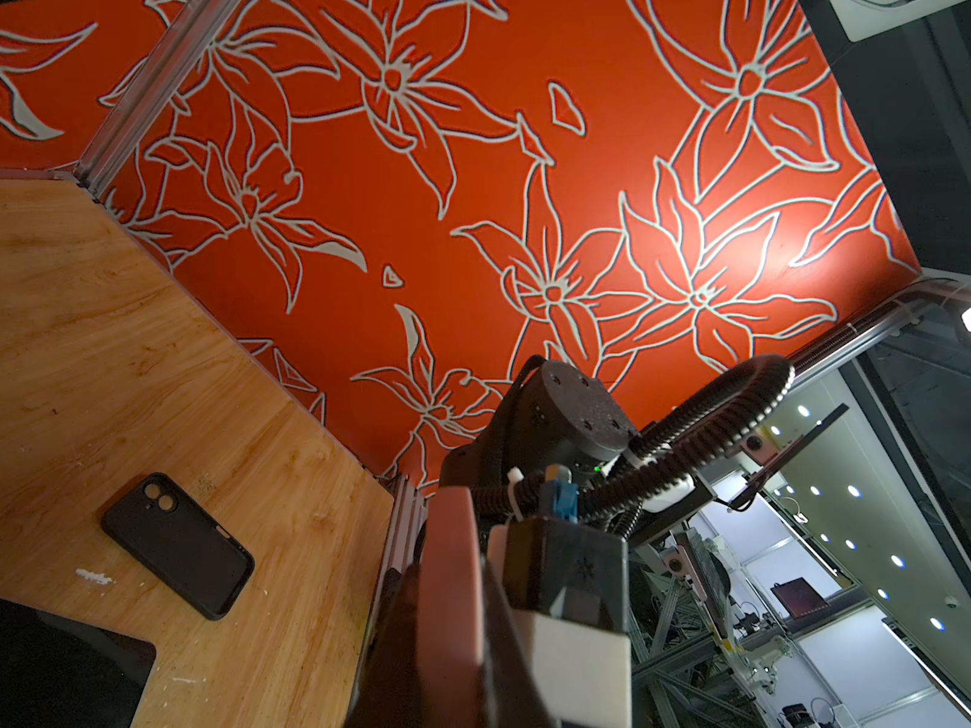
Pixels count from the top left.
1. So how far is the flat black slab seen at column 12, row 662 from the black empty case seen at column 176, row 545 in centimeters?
~13.8cm.
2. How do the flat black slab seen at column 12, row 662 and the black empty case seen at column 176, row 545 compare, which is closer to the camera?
The flat black slab.
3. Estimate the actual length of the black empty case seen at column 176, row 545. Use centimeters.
~15.2cm.
